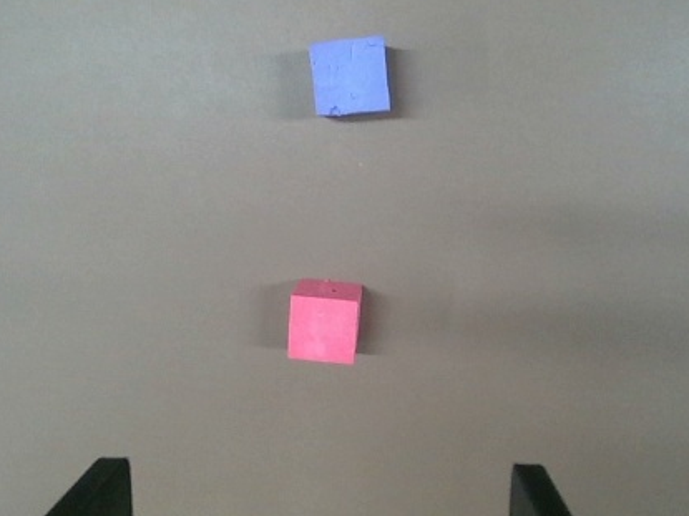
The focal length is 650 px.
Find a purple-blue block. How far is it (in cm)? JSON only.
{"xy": [351, 85], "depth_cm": 52.7}
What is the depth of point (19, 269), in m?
0.634
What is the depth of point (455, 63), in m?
0.577
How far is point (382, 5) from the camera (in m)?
0.570
